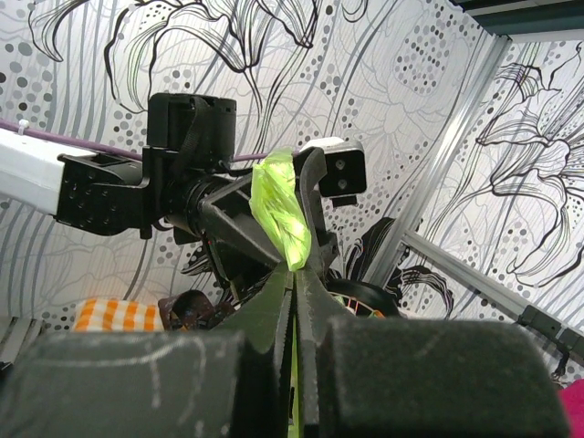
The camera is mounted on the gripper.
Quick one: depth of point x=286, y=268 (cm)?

13.2 cm

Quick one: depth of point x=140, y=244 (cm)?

73.3 cm

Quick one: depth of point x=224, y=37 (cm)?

63.4 cm

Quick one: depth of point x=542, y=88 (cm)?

75.0 cm

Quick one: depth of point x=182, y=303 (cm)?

78.0 cm

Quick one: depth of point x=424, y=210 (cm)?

93.2 cm

